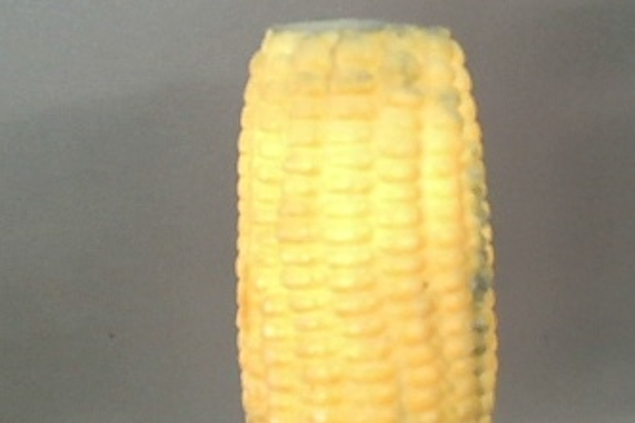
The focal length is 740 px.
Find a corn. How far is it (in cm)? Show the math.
Position in the image: (367, 302)
Opposite edges: (238, 341), (494, 335)
Apparent size = sqrt((494 - 238)^2 + (341 - 335)^2) = 256 px
Real size: about 4.3 cm
Distance from the camera = focal length * real size / apparent size = 740 * 4.3 / 256 = 12.4 cm
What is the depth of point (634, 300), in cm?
28.8
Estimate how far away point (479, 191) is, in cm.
12.7
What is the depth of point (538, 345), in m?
0.294
